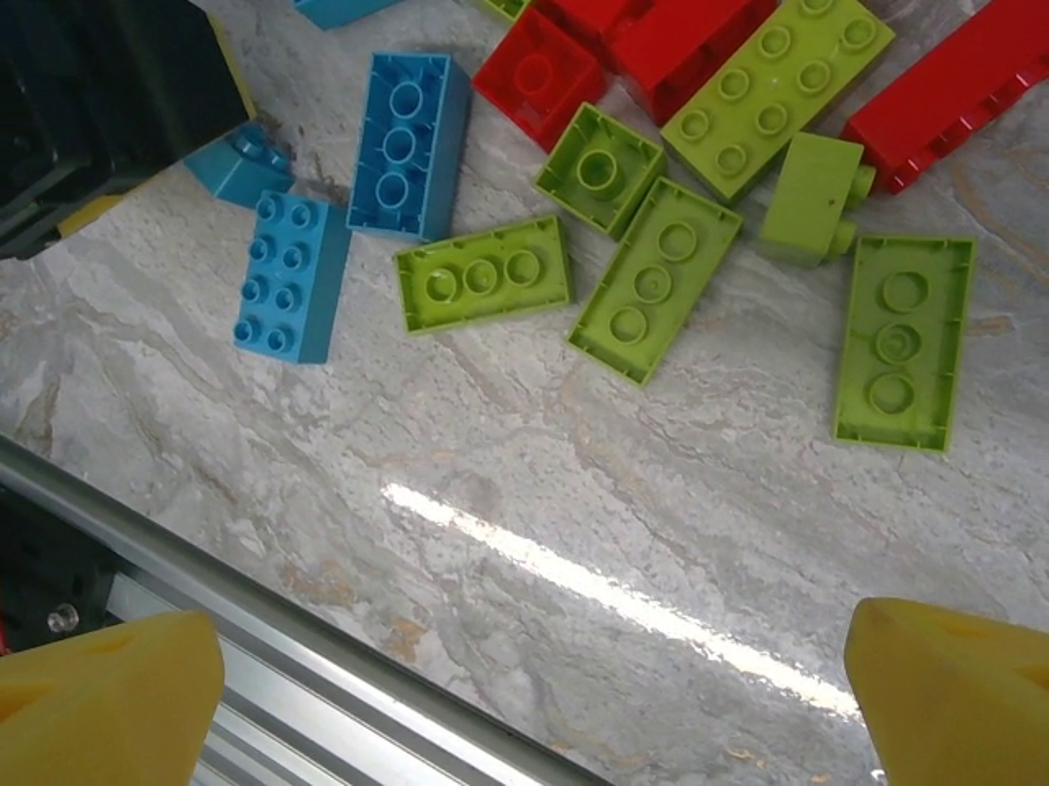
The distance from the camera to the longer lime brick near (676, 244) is 21.4 cm.
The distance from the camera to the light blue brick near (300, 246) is 24.3 cm.
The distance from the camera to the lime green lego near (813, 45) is 18.9 cm.
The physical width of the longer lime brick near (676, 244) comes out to 3.1 cm.
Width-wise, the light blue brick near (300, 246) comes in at 3.6 cm.
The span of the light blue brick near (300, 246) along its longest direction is 6.1 cm.
